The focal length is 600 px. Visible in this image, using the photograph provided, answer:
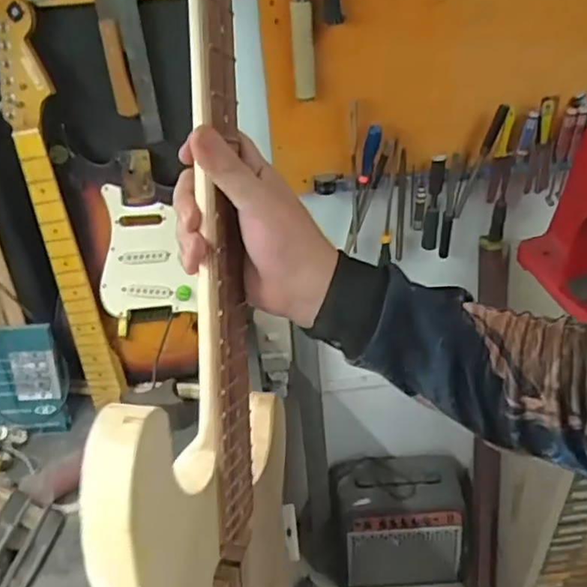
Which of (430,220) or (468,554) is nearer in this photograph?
(430,220)

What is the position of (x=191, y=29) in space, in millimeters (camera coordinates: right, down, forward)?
(-67, -174, 390)

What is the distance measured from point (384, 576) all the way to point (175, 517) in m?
1.29

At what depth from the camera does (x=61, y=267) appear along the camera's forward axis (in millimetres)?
926

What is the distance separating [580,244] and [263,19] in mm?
601

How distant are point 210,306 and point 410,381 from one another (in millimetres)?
157

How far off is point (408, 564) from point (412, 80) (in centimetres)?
113.4

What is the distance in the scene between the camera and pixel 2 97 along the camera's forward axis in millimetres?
852

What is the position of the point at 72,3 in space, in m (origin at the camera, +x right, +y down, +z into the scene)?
(-0.302, -0.396, 0.804)

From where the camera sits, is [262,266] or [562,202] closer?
[262,266]

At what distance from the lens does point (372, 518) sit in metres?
1.43

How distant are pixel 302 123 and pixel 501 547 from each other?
1081 millimetres

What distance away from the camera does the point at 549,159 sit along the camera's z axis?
1.06 metres

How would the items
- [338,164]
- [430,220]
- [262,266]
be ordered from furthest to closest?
[338,164] > [430,220] > [262,266]

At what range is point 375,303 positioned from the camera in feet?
1.43

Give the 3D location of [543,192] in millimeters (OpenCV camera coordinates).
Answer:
(465, -189, 1118)

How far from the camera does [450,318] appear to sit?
0.43 meters

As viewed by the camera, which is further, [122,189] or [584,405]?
[122,189]

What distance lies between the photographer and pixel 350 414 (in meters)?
1.46

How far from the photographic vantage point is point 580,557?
1.27m

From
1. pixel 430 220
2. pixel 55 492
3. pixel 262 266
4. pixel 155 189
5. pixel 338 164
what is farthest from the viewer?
pixel 338 164

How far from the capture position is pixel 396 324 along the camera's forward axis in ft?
1.38

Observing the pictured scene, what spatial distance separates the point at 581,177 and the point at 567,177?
0.080ft
